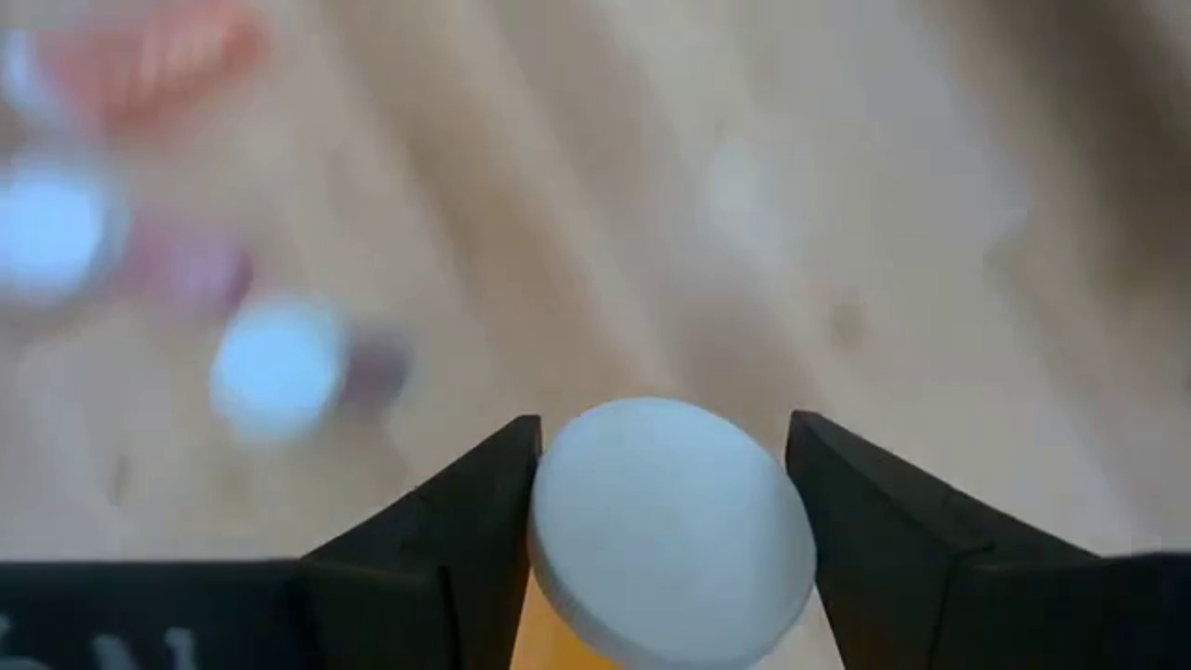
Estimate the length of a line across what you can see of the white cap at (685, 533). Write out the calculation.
Real size ~ 4.3 cm
Opposite edges: (533, 533), (810, 533)
Size in the image = 810 - 533 = 277 px
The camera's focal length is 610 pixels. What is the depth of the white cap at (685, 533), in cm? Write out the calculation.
Distance = focal length * real size / size in the image = 610 * 4.3 / 277 = 9.5 cm
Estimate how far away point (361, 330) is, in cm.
19.0
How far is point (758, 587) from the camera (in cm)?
8.9
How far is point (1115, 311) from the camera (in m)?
0.193
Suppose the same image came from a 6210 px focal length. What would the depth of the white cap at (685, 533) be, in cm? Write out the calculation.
Distance = focal length * real size / size in the image = 6210 * 4.3 / 277 = 96.4 cm
